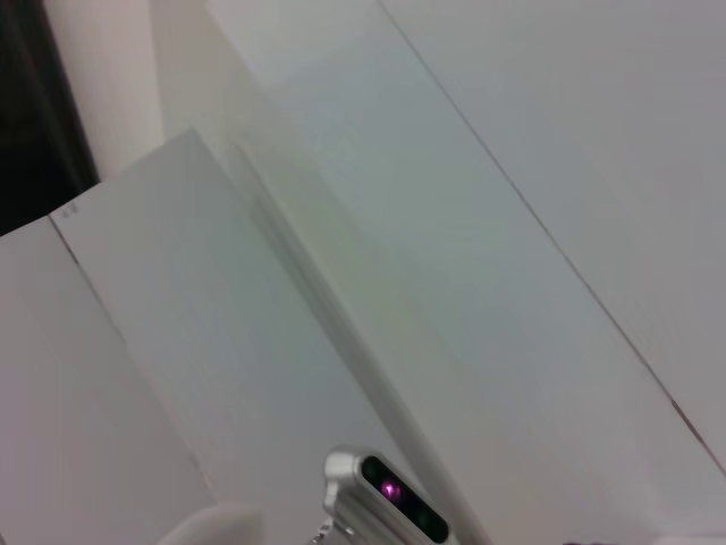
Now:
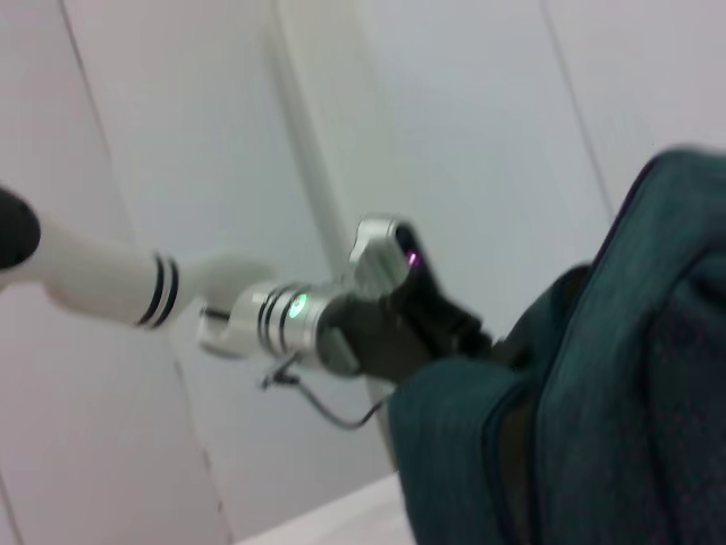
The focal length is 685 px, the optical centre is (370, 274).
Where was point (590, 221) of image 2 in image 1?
[630, 371]
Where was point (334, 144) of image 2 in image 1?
[351, 296]
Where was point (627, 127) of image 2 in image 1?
[637, 275]
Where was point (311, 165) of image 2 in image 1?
[336, 315]
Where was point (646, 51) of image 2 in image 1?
[630, 197]
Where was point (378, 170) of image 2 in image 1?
[399, 320]
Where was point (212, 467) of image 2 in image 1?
out of view
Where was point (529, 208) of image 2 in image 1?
[560, 357]
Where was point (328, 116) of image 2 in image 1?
[338, 270]
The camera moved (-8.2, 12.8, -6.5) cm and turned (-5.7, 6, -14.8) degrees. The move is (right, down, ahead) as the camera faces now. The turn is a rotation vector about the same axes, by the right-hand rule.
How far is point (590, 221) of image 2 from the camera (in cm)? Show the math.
In image 1: (630, 371)
Lens distortion: small
Without the rotation = (630, 371) rotated by (5.7, -6, 14.8) degrees = (526, 352)
Disparity in y = 352 - 221 = 131 px
Pixels from centre = 352 - 274 = 78 px
Depth = (focal length * move down - pixels from centre * move ahead) / disparity = (685 * 12.8 - 78 * (-6.5)) / 131 = (8768 - (-507)) / 131 = 9275 / 131 = 70.8 cm
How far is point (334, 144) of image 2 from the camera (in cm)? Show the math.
In image 1: (351, 296)
Lens distortion: small
Without the rotation = (351, 296) rotated by (5.7, -6, 14.8) degrees = (283, 213)
Disparity in y = 213 - 144 = 69 px
Pixels from centre = 213 - 274 = -61 px
Depth = (focal length * move down - pixels from centre * move ahead) / disparity = (685 * 12.8 - (-61) * (-6.5)) / 69 = (8768 - 396.5) / 69 = 8371.5 / 69 = 121.3 cm
